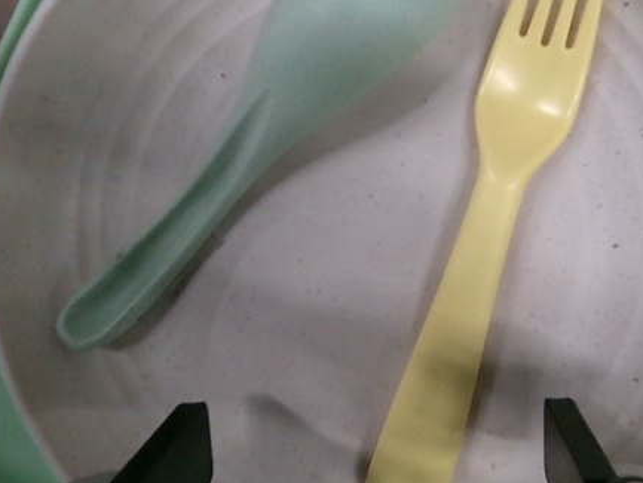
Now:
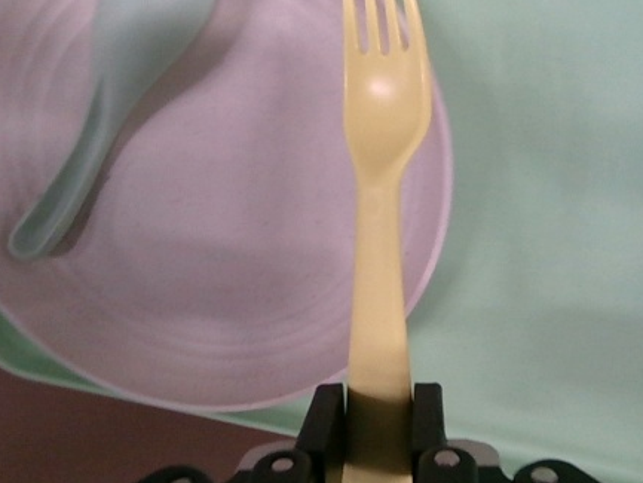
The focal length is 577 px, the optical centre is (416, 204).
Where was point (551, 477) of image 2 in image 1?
on the gripper
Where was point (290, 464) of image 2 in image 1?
on the gripper
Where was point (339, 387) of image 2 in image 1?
on the gripper
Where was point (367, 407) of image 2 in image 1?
moved
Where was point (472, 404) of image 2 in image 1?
out of view
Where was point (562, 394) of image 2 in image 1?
out of view
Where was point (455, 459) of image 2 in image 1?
on the gripper
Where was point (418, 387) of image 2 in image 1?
on the gripper
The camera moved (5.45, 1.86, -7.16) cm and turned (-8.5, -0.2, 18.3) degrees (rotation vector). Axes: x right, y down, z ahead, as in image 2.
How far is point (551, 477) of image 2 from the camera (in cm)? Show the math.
Match in image 1: it moves with the camera, so can't triangulate
Depth ≈ 10.7 cm
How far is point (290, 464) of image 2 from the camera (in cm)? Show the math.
Match in image 1: it moves with the camera, so can't triangulate
Depth ≈ 11.6 cm
